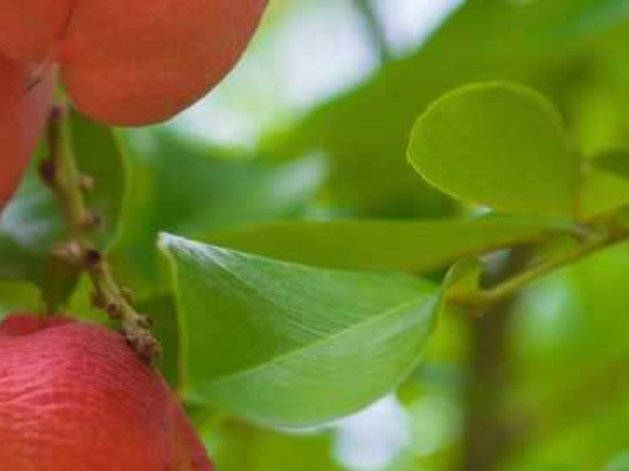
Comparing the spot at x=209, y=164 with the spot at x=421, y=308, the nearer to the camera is the spot at x=421, y=308.
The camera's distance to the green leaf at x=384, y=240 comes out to 41.0 cm.
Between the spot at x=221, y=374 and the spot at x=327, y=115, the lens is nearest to the spot at x=221, y=374.
